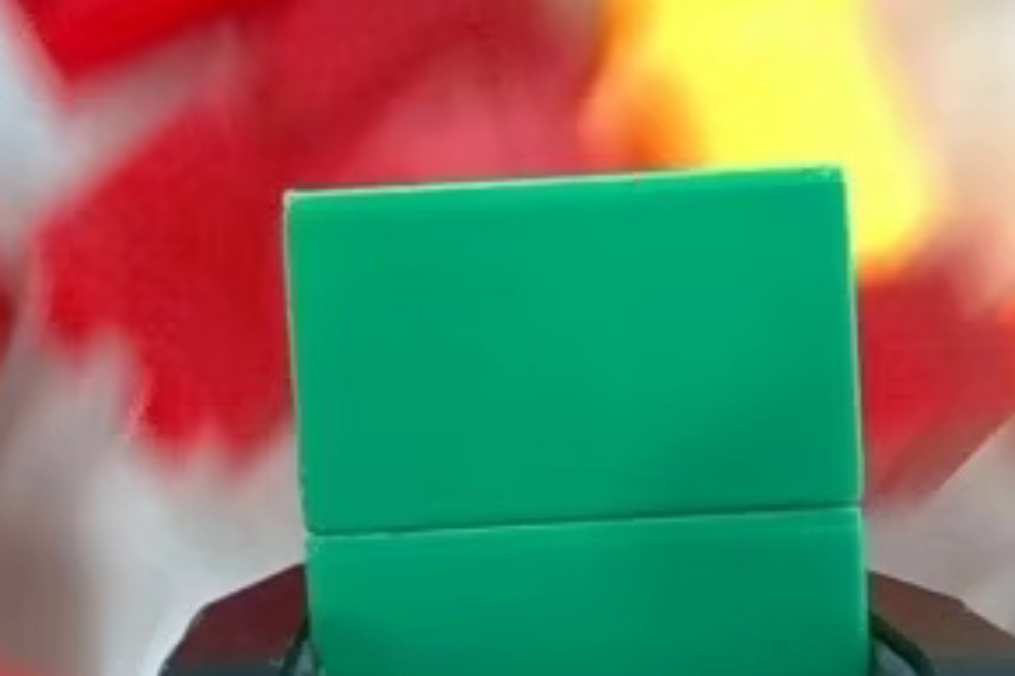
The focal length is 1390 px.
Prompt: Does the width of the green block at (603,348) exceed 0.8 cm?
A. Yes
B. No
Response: A

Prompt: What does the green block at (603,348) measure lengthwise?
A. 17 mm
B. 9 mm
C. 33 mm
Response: C

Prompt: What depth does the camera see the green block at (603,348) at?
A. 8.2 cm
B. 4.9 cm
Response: A

